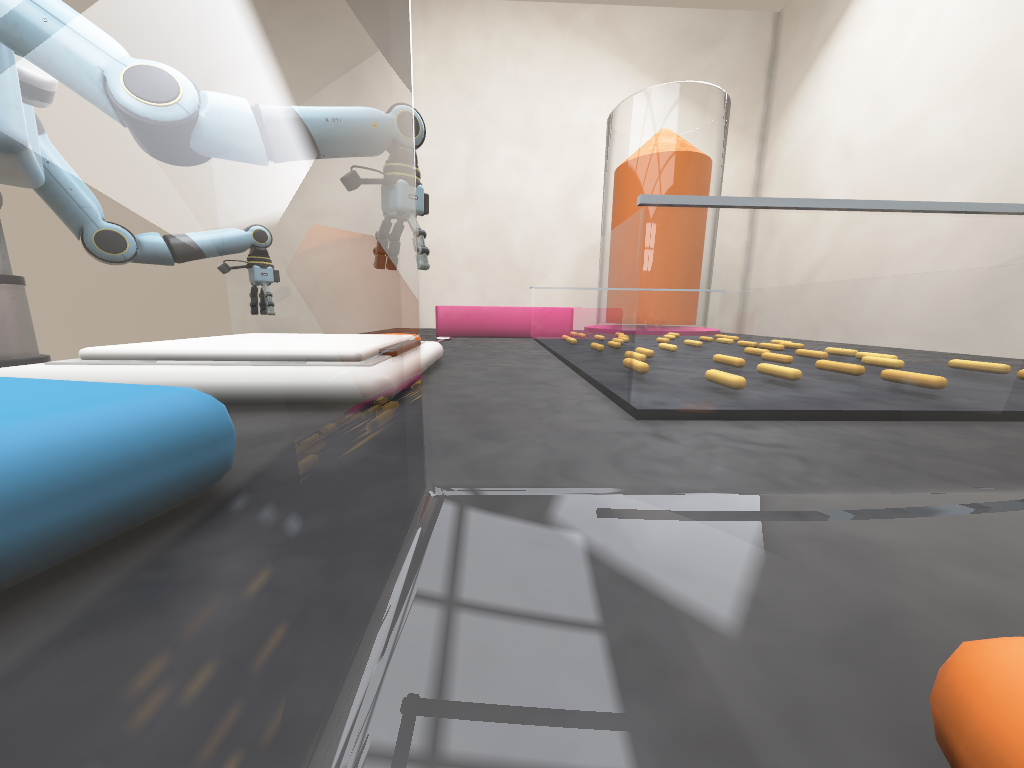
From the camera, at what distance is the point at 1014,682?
0.151 ft

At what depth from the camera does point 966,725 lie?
48 mm

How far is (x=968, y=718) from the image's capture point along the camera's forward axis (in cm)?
4.8

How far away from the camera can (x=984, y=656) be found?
50 millimetres

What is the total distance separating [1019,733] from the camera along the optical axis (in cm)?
4.3

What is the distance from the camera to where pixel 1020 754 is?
0.139 ft

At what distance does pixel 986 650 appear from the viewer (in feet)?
0.166

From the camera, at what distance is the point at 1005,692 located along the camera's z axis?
0.150 feet
